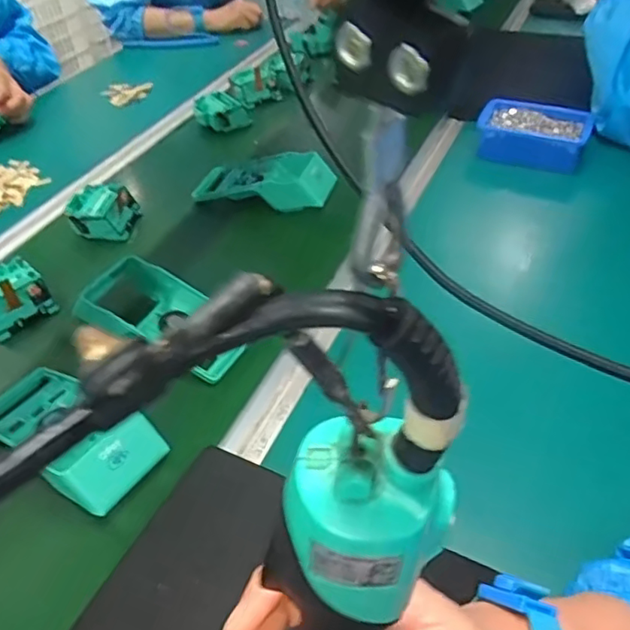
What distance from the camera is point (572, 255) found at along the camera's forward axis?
92.0cm

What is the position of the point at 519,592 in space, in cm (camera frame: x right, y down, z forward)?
(10.7, 14.6, 31.2)

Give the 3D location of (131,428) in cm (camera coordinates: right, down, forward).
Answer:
(-15.0, 9.3, 48.5)

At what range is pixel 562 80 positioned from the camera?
1232mm

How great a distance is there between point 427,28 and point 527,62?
0.221 metres

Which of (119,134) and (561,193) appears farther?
(119,134)

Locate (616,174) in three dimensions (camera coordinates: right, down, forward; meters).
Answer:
(0.420, -0.195, 0.824)

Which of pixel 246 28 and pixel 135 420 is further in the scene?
pixel 246 28

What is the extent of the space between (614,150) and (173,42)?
905mm

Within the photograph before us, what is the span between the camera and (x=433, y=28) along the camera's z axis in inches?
46.10

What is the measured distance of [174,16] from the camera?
127.0cm

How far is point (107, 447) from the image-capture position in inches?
18.43

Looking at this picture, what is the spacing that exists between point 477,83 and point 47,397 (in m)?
1.083

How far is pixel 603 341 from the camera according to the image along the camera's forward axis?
3.438 ft

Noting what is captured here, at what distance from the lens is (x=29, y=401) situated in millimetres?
552

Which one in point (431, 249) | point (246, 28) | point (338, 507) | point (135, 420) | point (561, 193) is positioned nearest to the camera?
point (338, 507)

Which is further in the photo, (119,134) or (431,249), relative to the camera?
(119,134)

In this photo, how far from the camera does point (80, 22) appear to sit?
6.079 ft

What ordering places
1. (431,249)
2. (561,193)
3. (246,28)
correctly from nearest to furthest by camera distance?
(561,193) < (431,249) < (246,28)

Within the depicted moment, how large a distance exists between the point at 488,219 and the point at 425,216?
90 mm

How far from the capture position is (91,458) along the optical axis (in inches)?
18.09

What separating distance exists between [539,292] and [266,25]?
32.55 inches

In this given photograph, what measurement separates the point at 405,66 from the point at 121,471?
3.519 ft
